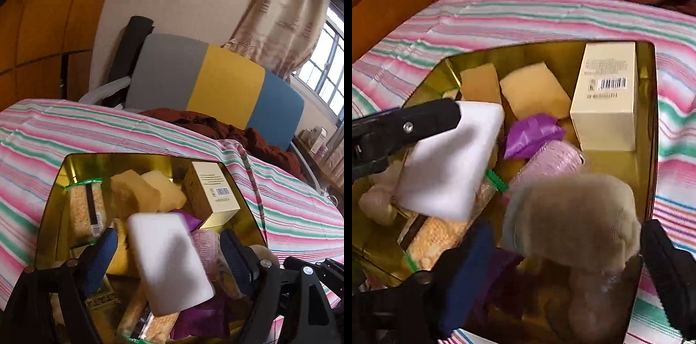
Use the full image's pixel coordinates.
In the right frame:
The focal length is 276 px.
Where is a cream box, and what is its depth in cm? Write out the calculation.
Location: (605, 105)
Edge pixels: (573, 97), (637, 97)
Apparent size = 637 − 573 = 64 px
Actual size ≈ 5.1 cm
Depth = focal length × actual size / apparent size = 276 × 5.1 / 64 = 22.0 cm
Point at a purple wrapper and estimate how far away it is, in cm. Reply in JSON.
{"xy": [529, 134], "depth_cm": 22.3}
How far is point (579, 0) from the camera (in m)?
0.465
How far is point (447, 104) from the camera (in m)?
0.136
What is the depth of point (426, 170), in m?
0.169
